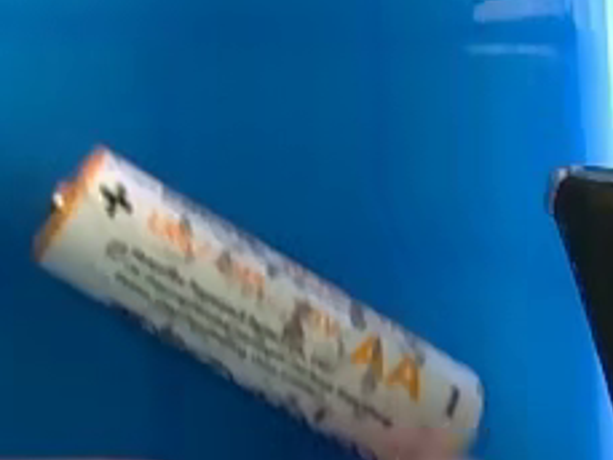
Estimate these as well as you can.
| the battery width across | 1.3 cm. |
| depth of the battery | 10.5 cm. |
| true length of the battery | 5.1 cm. |
